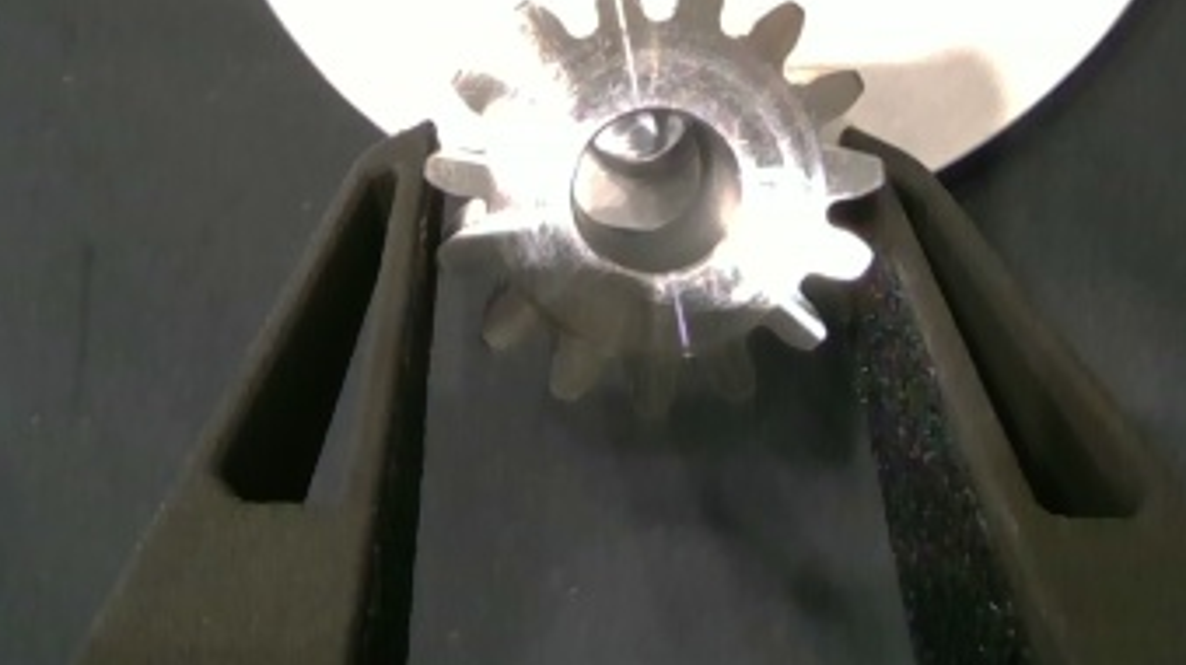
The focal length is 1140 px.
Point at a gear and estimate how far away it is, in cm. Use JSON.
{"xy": [652, 180], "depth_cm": 10.7}
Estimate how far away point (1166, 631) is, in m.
0.069
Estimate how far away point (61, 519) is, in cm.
17.6
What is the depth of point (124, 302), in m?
0.174
